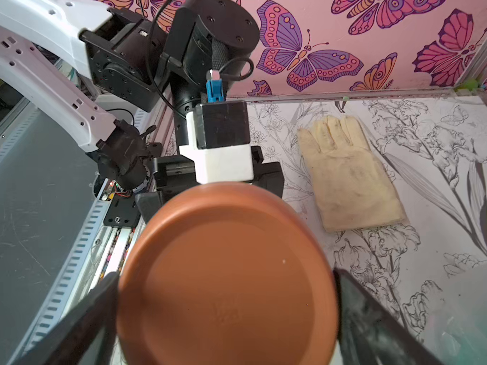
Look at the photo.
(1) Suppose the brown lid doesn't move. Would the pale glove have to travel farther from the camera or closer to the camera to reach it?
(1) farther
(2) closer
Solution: (2)
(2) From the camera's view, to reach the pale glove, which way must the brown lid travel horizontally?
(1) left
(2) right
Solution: (2)
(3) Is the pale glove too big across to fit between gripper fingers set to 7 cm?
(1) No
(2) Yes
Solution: (2)
